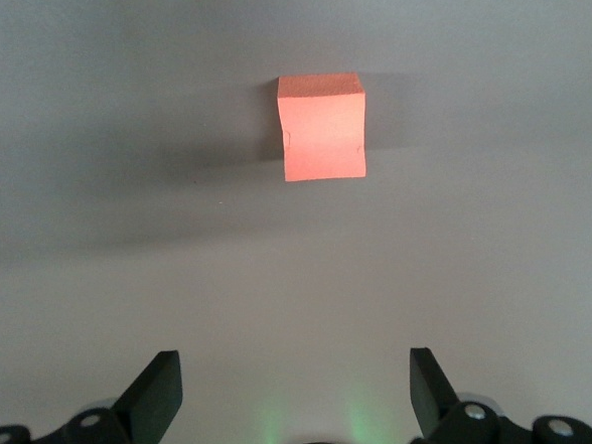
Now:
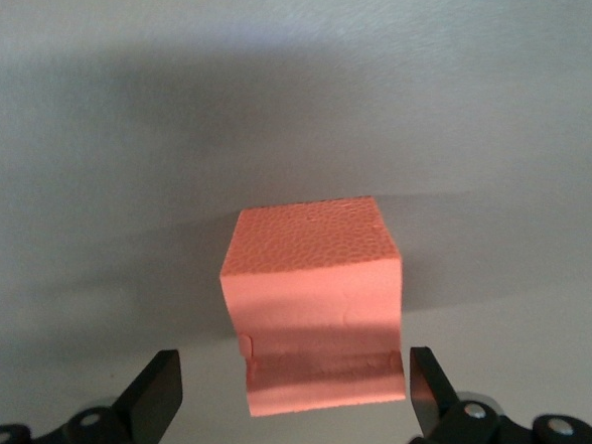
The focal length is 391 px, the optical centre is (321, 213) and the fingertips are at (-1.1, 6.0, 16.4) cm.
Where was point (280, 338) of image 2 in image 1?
[304, 134]
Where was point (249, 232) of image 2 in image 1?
[287, 84]
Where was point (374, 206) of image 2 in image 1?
[355, 76]
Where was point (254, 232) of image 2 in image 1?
[290, 84]
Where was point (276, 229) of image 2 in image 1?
[302, 83]
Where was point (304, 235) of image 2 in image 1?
[317, 85]
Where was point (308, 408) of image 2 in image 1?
[315, 178]
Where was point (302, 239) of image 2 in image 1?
[316, 86]
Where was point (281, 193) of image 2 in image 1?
[303, 67]
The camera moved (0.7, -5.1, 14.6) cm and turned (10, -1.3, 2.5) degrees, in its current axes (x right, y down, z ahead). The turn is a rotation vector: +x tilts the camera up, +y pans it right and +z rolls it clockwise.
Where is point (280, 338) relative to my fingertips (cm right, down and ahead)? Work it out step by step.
Match in image 1: (304, 134)
Lens distortion: small
Without the rotation = (304, 134) rotated by (-10, 1.3, -2.5) degrees = (311, 204)
Parallax in y = 204 − 338 = -134 px
Pixels from centre = 204 − 213 = -9 px
Depth = (focal length × move down − pixels from centre × move ahead) / parallax = (391 × (-5.1) − (-9) × 14.6) / (-134) = (-1994.1 − (-131.4)) / (-134) = -1862.7 / (-134) = 13.9 cm
Right of the camera = (x − centre x) × depth / focal length = (280 − 321) × 13.9 / 391 = -1.5 cm
Down from the camera = (y − centre y) × depth / focal length = (338 − 213) × 13.9 / 391 = 4.4 cm
From the fingertips = (right, down, depth) − fingertips = (-1.5, 4.4, 13.9) − (-1.1, 6.0, 16.4) = (-0.4, -1.6, -2.5) cm
Between the fingers? maybe
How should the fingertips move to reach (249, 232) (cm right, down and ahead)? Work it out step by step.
Match in image 1: (287, 84)
Lens distortion: small
Without the rotation = (287, 84) rotated by (-10, 1.3, -2.5) degrees = (293, 158)
Parallax in y = 158 − 232 = -74 px
Pixels from centre = 158 − 213 = -55 px
Depth = (focal length × move down − pixels from centre × move ahead) / parallax = (391 × (-5.1) − (-55) × 14.6) / (-74) = (-1994.1 − (-803)) / (-74) = -1191.1 / (-74) = 16.1 cm
Right of the camera = (x − centre x) × depth / focal length = (249 − 321) × 16.1 / 391 = -3.0 cm
Down from the camera = (y − centre y) × depth / focal length = (232 − 213) × 16.1 / 391 = 0.8 cm
From the fingertips = (right, down, depth) − fingertips = (-3.0, 0.8, 16.1) − (-1.1, 6.0, 16.4) = (-1.9, -5.2, -0.3) cm
Between the fingers? no
